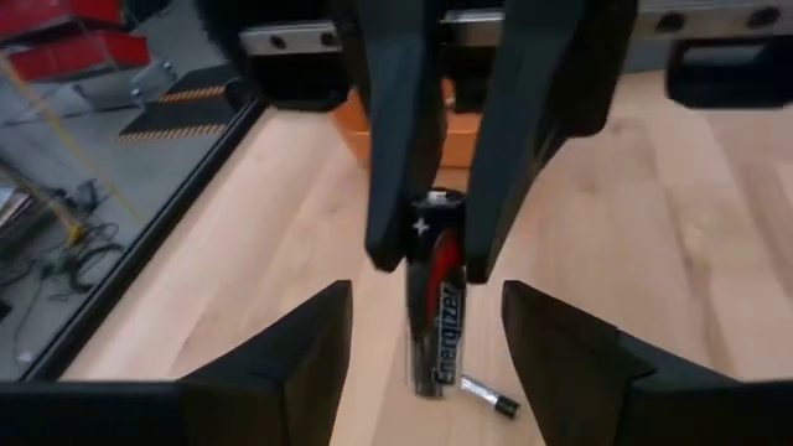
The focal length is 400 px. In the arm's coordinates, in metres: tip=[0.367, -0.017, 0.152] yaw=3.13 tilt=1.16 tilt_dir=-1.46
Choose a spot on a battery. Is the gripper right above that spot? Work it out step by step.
Battery: pixel (435, 304)
Where the gripper would land: (436, 297)
Offset right in the image ≈ 0.001 m
Offset up in the image ≈ -0.010 m
Image right, in the arm's axes = (cos(yaw), sin(yaw)) = (cos(3.13), sin(3.13)) = (-1.000, 0.012)
Image up, in the arm's axes = (-sin(yaw), cos(yaw)) = (-0.012, -1.000)
Move = offset right · image right + offset up · image up = 0.001 · (-1.000, 0.012) + (-0.010) · (-0.012, -1.000) = (-0.001, 0.010) m
Goal = tip + move = (0.367, -0.017) + (-0.001, 0.010) = (0.366, -0.007) m
Length of the move = √((-0.001)² + 0.010²) = 0.010 m
Lined up (within 0.02 m)? 0.010 < 0.02, so yes
